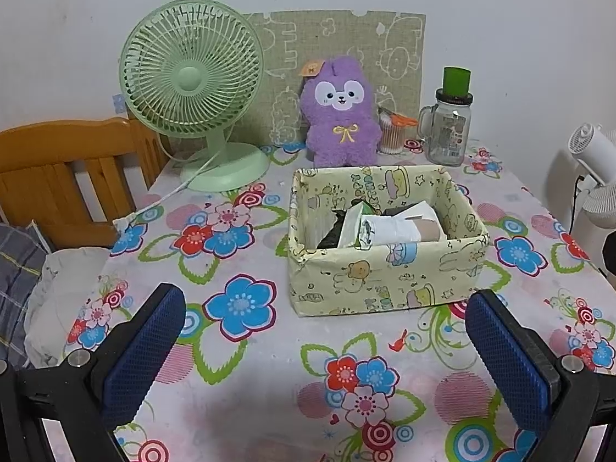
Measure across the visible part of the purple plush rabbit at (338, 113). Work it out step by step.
Actual size: about 12.5 cm
Endpoints: (307, 118), (373, 108)
Size in pixels = sqrt((373 - 307)^2 + (118 - 108)^2) = 67 px
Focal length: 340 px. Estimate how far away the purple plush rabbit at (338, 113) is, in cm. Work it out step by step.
Distance from the camera = focal length * actual size / size in pixels = 340 * 12.5 / 67 = 63.4 cm
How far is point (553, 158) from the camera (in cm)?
80.1
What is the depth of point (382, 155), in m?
0.674
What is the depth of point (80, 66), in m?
0.582
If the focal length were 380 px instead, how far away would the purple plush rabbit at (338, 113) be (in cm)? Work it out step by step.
Distance from the camera = focal length * actual size / size in pixels = 380 * 12.5 / 67 = 70.9 cm
